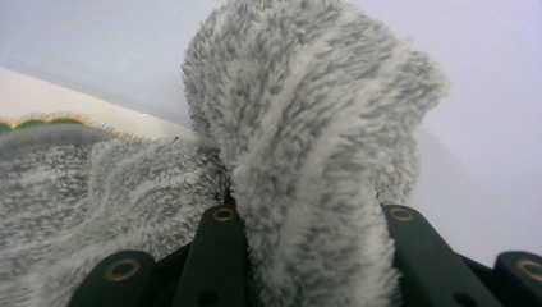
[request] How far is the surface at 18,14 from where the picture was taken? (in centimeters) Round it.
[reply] ~18 cm
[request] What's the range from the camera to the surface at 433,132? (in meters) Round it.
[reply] ~0.15 m
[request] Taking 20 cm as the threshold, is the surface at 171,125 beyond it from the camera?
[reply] no
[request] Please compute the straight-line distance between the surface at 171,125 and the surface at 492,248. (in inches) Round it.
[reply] ~6 in
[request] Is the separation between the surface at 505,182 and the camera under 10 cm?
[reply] no
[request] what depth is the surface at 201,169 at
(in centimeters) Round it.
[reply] ~10 cm
